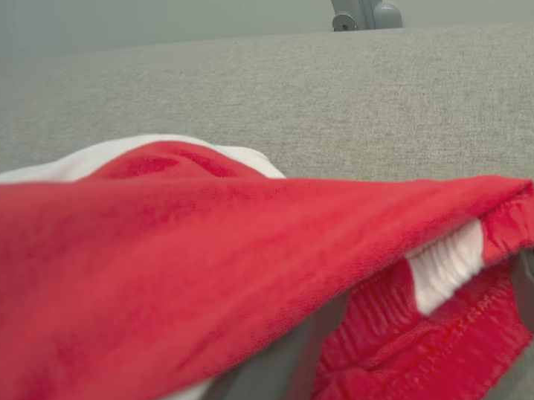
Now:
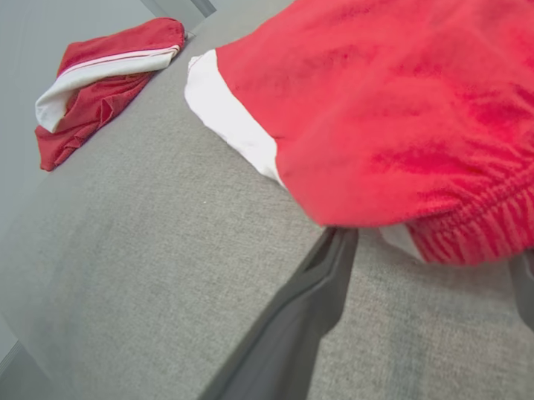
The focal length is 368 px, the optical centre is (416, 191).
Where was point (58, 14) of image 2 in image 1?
out of view
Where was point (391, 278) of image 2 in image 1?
out of view
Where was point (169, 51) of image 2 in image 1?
out of view
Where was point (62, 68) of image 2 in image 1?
out of view
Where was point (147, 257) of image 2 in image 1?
out of view
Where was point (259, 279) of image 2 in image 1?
out of view
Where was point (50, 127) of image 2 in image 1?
out of view
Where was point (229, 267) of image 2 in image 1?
out of view
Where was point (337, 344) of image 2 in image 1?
out of view
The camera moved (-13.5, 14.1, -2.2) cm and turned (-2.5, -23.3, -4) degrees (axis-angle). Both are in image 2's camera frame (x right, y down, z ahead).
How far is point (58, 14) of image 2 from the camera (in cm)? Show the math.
Same point in image 1: out of view, so can't triangulate
Depth by eye ≈ 77.5 cm
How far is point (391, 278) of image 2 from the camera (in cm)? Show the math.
Same point in image 1: out of view, so can't triangulate
Depth by eye ≈ 12.8 cm
